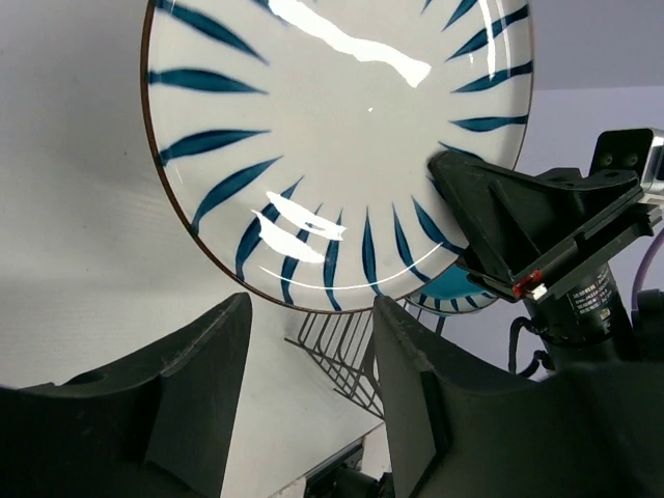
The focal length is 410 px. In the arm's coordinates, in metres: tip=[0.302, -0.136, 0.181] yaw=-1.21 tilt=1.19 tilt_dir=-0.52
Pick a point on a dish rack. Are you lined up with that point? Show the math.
Dish rack: at (337, 341)
Going straight down, the gripper lands at: (58, 250)
Offset right in the picture ~ 0.333 m
Offset up in the picture ~ -0.199 m
Picture right, in the arm's axes = (cos(yaw), sin(yaw)) = (cos(-1.21), sin(-1.21)) = (0.353, -0.936)
Picture up, in the arm's axes = (-sin(yaw), cos(yaw)) = (0.936, 0.353)
Move = offset right * picture right + offset up * picture up = 0.333 * (0.353, -0.936) + (-0.199) * (0.936, 0.353) = (-0.069, -0.382) m
Target = tip + move = (0.302, -0.136) + (-0.069, -0.382) = (0.233, -0.518) m
Distance to move = sqrt((-0.069)**2 + (-0.382)**2) = 0.388 m
Lined up (within 0.02 m)? 0.388 >= 0.02, so no
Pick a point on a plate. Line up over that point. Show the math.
Plate: at (298, 116)
Going straight down, the gripper lands at: (58, 250)
Offset right in the picture ~ 0.031 m
Offset up in the picture ~ 0.067 m
Picture right, in the arm's axes = (cos(yaw), sin(yaw)) = (cos(-1.21), sin(-1.21)) = (0.353, -0.936)
Picture up, in the arm's axes = (-sin(yaw), cos(yaw)) = (0.936, 0.353)
Move = offset right * picture right + offset up * picture up = 0.031 * (0.353, -0.936) + 0.067 * (0.936, 0.353) = (0.074, -0.005) m
Target = tip + move = (0.302, -0.136) + (0.074, -0.005) = (0.376, -0.141) m
Distance to move = sqrt(0.074**2 + (-0.005)**2) = 0.074 m
Lined up to begin with (within 0.02 m)? 0.074 >= 0.02, so no
